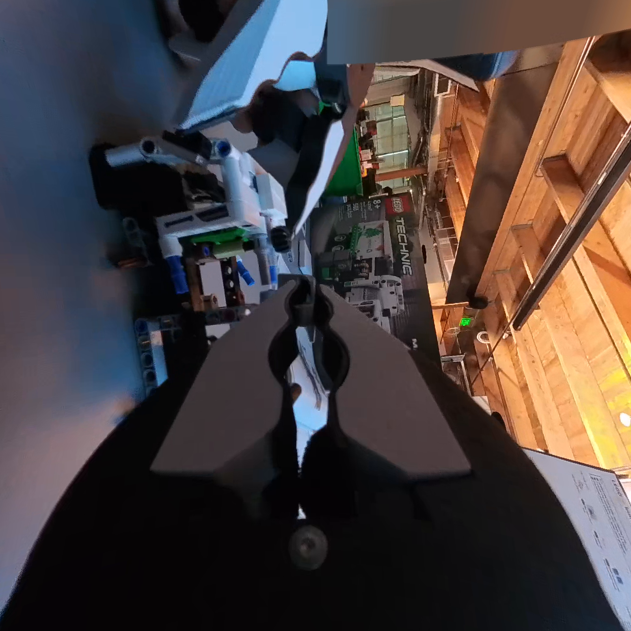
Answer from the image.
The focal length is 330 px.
Q: In the actual world, point [274, 457] is how far from point [245, 215] in cm? A rough figure will do.
A: ~10 centimetres
Q: Point [323, 498] is how far from the camera in cm? A rough figure will do.
A: Close to 13 centimetres.
Q: Farther one, point [274, 457] or point [245, 215]?
A: Point [245, 215] sits farther back.
Q: quick check: point [38, 180] or point [120, 294] closer to cam?
A: Pretty sure it's point [38, 180].
Q: Okay, point [112, 439] versus point [34, 475]: which one's closer to the camera?
A: Point [112, 439] is nearer the lens.
Q: Determine the distance from point [34, 475] to point [323, 498]. Answer in cm. A rough figure will do.
A: They're about 10 centimetres apart.
